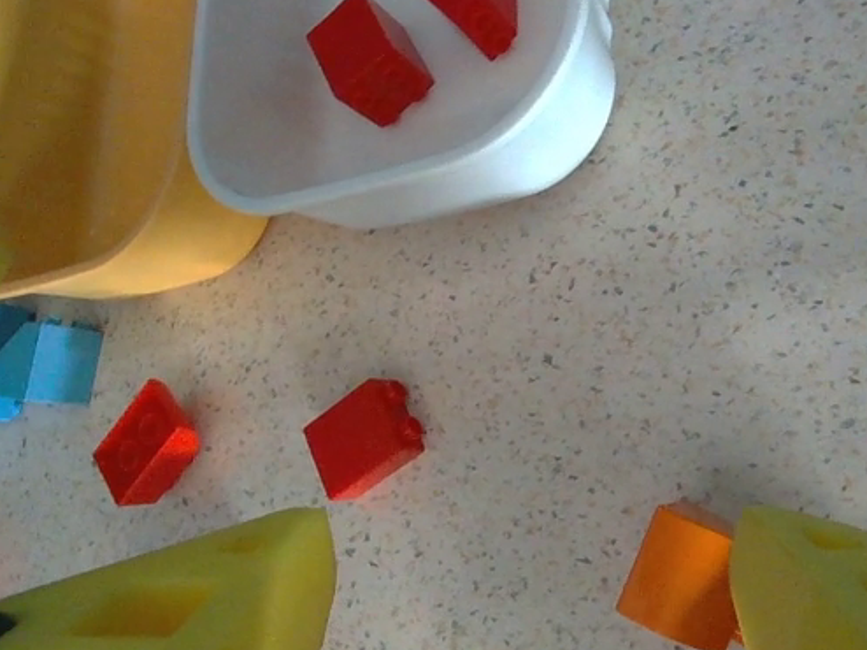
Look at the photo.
With x growing to the right, is centre_x minus the orange tray at (78, 122)'s x greater than zero?
=> yes
If the gripper must move toward the orange brick at (678, 575), should it shift left or right in the camera image?
=> right
Which way, right or left, should you tell someone standing behind the camera and facing the same way to turn so the orange tray at (78, 122) is straight ahead?
=> left
If the camera pans right, will the orange brick at (678, 575) drift toward the middle of the frame?
=> yes
